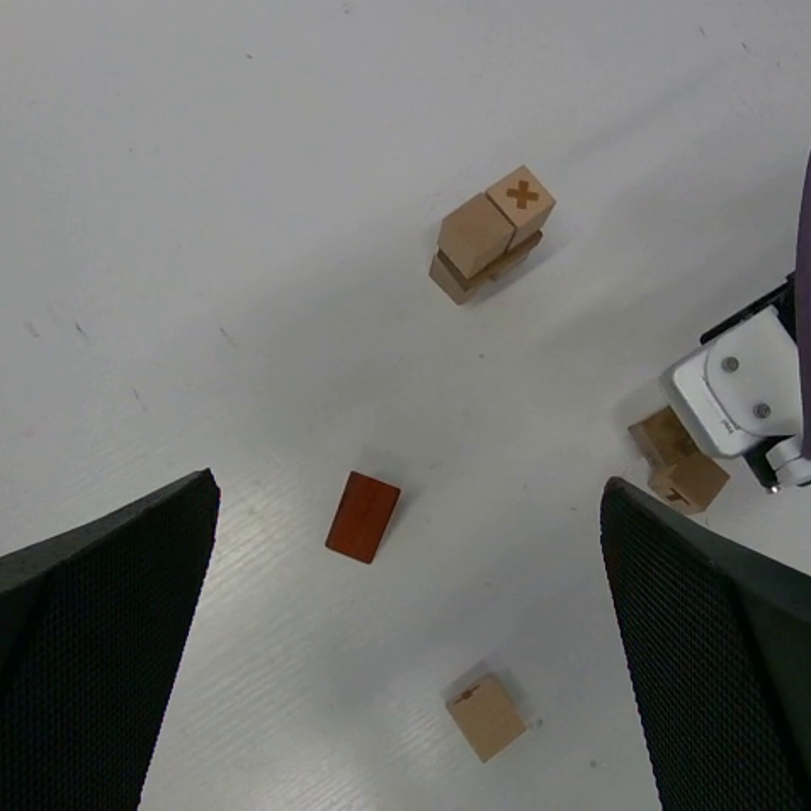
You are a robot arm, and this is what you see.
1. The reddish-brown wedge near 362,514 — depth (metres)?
0.377m
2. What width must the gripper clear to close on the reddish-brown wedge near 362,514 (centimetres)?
3.0cm
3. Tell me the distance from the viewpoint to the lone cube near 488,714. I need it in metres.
0.356m
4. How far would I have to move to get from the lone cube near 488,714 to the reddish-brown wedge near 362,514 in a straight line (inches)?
5.0in
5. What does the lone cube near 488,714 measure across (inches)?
1.2in
